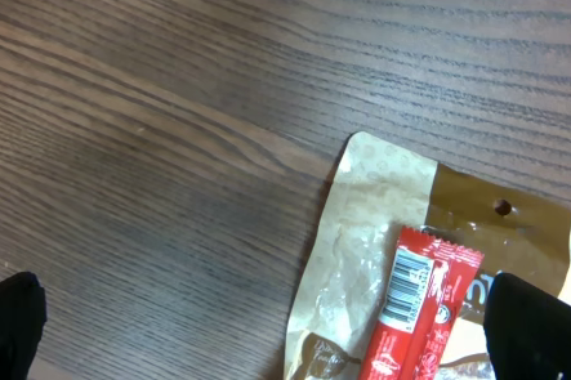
How far is the fingertip position from the red packet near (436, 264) in millimeters? A rough figure will do. 107 mm
Left or right of the claw is the brown snack pouch near (396, 191)? right
if the hand moves 40 mm straight ahead, does it still fall short of the brown snack pouch near (396, 191)
(yes/no) yes
